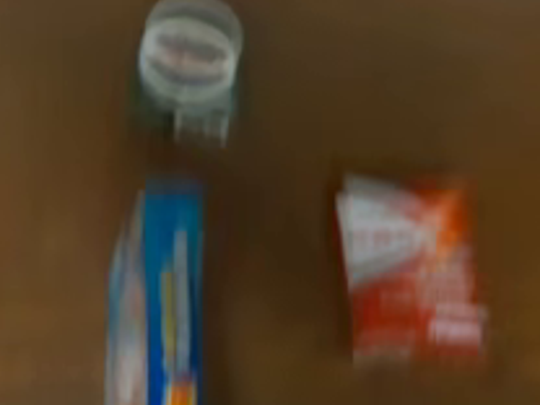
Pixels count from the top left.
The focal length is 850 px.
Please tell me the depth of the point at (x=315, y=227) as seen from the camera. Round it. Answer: Depth: 19 in.
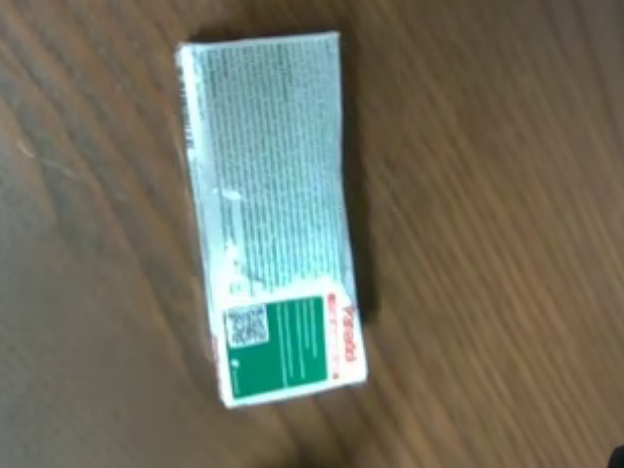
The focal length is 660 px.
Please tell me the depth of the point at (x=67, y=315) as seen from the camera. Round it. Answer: Depth: 9 in.
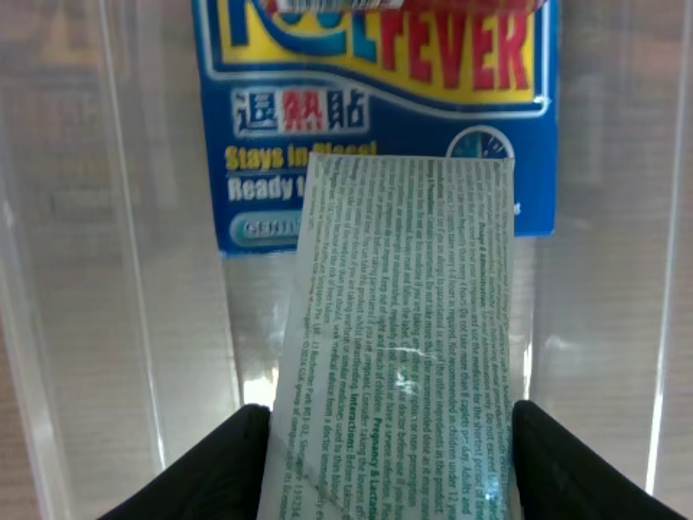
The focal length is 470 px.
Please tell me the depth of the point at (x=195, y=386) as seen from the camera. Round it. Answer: Depth: 7 in.
